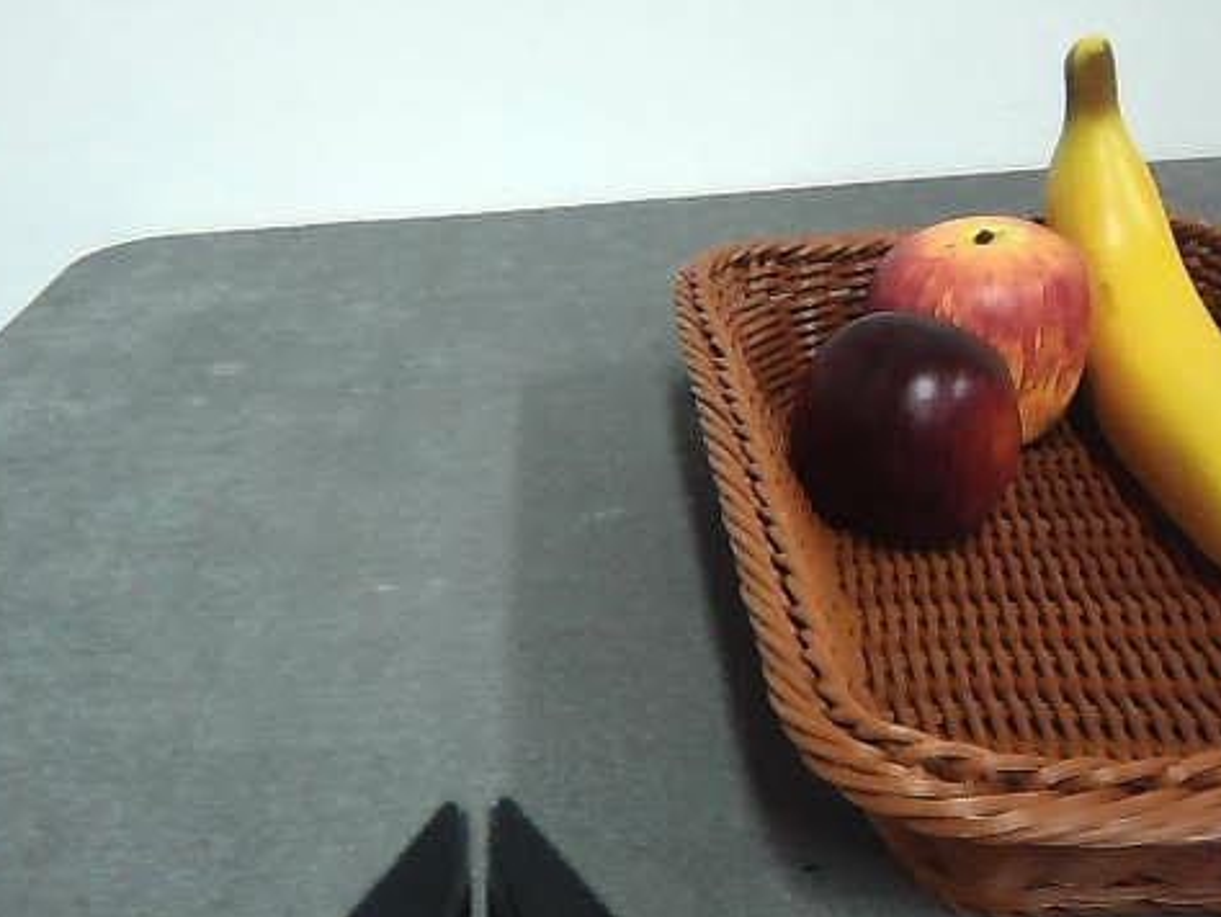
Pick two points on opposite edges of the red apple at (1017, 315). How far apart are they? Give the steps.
Actual size: about 6.6 cm
Opposite edges: (917, 230), (1080, 368)
Size in the image = sqrt((1080 - 917)^2 + (368 - 230)^2) = 214 px
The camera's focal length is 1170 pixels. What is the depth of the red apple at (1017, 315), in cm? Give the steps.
Distance from the camera = focal length * actual size / size in the image = 1170 * 6.6 / 214 = 36.1 cm
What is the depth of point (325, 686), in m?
0.337
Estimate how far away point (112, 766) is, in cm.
31.6
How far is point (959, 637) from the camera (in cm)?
31.3
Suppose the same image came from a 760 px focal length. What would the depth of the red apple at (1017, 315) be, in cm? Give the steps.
Distance from the camera = focal length * actual size / size in the image = 760 * 6.6 / 214 = 23.4 cm
